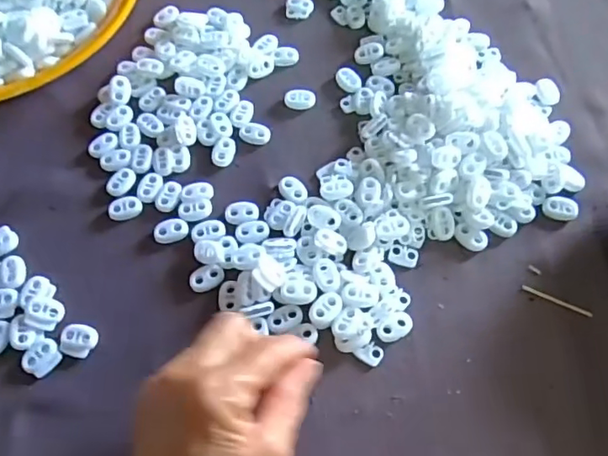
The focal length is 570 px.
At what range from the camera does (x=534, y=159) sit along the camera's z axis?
387mm

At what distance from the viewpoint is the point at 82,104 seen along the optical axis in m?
0.423

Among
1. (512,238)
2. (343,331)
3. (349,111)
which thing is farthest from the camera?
(349,111)

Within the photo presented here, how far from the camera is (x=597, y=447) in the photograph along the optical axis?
320 millimetres

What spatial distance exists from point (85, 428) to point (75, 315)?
70 mm

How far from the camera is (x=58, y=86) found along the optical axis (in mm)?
424

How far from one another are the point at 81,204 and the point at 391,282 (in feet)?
0.716

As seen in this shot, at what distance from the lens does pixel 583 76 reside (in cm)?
42.8

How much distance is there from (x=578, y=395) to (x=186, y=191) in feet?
0.911

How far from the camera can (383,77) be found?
0.428 meters

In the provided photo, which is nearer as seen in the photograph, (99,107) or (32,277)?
(32,277)

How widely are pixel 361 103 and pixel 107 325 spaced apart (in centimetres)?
23.4

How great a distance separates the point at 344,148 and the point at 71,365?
229 mm

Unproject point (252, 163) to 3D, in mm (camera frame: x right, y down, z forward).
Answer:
(-36, -46, 400)

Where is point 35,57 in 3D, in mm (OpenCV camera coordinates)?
(-193, -122, 406)

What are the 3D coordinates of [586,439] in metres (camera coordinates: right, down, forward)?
(0.161, 0.120, 0.321)

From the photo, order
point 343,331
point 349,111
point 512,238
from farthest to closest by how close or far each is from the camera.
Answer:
point 349,111 → point 512,238 → point 343,331

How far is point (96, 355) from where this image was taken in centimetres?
34.4

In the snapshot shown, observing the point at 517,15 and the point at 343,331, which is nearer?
the point at 343,331

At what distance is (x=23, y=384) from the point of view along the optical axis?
13.30 inches

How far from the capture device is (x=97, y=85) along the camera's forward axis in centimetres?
43.1

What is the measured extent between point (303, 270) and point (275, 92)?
14.8 cm

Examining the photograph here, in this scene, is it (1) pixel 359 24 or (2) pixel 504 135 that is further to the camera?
(1) pixel 359 24
